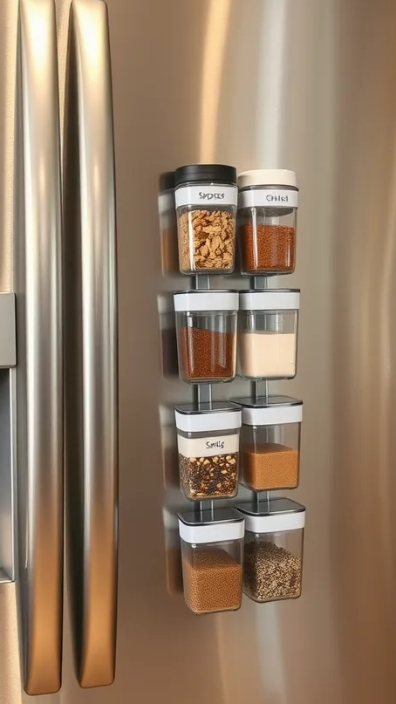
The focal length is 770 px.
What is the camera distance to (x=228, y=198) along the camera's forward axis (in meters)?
0.74

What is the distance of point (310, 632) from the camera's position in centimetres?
87

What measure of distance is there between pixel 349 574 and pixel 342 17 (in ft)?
2.06

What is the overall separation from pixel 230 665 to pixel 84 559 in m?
0.25

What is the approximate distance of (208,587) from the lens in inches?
30.0

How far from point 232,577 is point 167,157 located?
43 cm

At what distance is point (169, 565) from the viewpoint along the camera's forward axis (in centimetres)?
80

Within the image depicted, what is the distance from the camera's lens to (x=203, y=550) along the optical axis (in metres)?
0.77

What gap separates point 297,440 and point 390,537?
0.20 meters

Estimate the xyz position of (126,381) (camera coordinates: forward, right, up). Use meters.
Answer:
(0.77, -0.07, -0.03)

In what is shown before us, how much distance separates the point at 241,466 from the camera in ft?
2.67

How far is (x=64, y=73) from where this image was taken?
0.72 meters

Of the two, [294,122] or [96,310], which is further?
[294,122]

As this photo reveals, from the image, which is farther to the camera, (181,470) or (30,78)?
(181,470)

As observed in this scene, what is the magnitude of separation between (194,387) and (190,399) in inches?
0.5

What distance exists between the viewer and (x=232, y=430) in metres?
0.77

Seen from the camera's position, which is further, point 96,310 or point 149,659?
point 149,659

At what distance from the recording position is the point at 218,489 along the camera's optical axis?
2.50 feet

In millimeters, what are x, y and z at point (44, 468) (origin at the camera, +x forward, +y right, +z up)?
(662, -132, -100)

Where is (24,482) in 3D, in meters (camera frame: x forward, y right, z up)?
(0.68, -0.15, -0.11)

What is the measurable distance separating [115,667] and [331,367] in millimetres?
387
